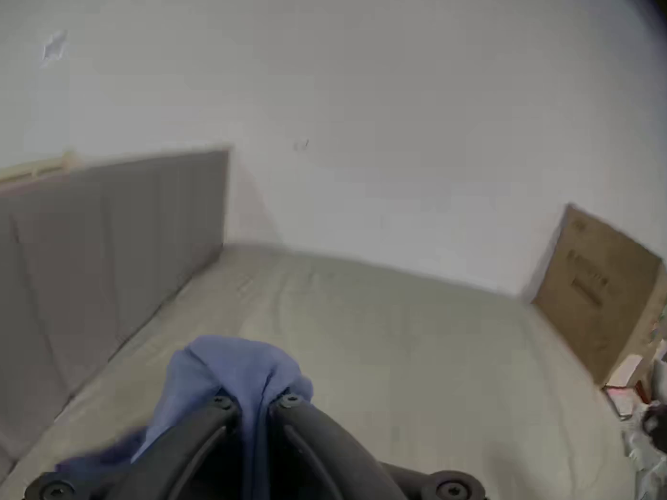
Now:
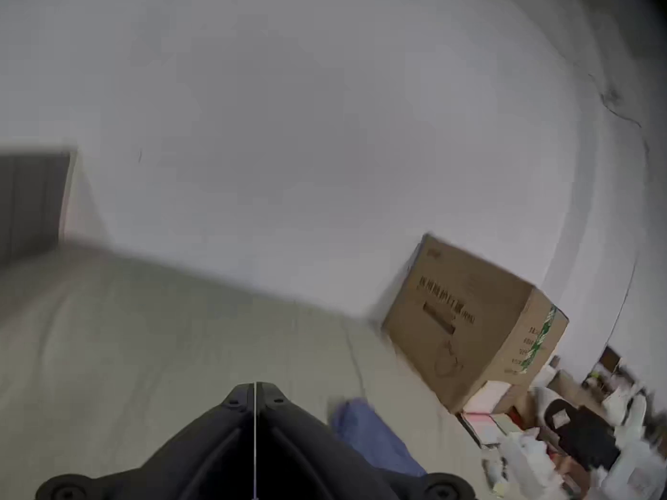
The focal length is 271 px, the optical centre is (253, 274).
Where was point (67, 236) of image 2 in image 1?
[233, 238]
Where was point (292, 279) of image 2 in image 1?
[461, 261]
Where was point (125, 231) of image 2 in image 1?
[297, 227]
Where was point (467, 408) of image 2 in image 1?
[611, 383]
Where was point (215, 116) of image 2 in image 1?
[375, 102]
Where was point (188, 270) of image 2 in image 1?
[366, 260]
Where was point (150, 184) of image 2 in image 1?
[320, 177]
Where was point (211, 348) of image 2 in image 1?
[432, 340]
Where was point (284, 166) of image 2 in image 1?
[448, 148]
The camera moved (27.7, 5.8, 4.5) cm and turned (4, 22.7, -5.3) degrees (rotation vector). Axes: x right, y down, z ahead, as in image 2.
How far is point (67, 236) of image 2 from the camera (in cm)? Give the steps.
Same point in image 1: (233, 238)
Lens distortion: too large to triangulate
Depth by eye ≈ 93.7 cm
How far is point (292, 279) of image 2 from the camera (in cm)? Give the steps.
Same point in image 1: (461, 261)
Lens distortion: too large to triangulate
Depth by eye ≈ 110.9 cm
